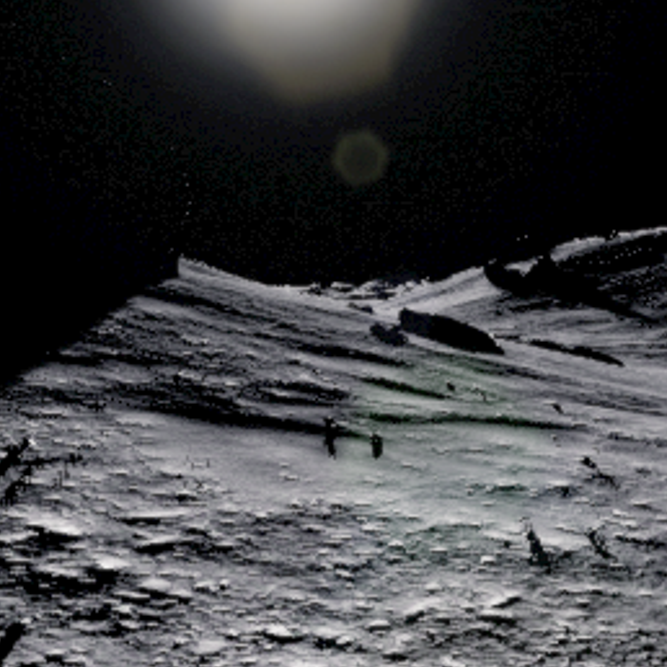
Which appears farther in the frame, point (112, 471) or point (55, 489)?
point (112, 471)

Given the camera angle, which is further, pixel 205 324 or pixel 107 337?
pixel 205 324

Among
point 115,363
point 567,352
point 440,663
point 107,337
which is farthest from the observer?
point 567,352

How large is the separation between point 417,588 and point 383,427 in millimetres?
2259

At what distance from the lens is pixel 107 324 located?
6391 mm

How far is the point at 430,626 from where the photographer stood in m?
2.10

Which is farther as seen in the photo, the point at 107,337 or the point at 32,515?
the point at 107,337

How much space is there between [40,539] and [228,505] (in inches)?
26.1

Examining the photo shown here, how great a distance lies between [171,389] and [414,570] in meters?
2.77

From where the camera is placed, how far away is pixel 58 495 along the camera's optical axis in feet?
9.50

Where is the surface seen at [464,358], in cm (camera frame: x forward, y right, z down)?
(849, 135, 23)

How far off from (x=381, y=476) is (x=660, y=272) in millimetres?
53599

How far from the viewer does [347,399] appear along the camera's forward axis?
5.44 m

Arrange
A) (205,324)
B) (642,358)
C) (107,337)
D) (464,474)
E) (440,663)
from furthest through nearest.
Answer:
(642,358) > (205,324) > (107,337) > (464,474) > (440,663)

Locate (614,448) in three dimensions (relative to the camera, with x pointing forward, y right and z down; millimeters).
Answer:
(4646, 1569, 629)

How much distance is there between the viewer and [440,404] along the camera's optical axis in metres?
5.67

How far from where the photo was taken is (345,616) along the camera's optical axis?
83.3 inches

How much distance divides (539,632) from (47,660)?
1.12 m

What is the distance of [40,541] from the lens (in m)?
2.46

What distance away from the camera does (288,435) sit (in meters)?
4.16

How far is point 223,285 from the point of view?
10.8m

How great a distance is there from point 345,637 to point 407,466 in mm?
1768

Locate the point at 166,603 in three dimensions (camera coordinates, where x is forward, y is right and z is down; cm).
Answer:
(211, -39, 63)
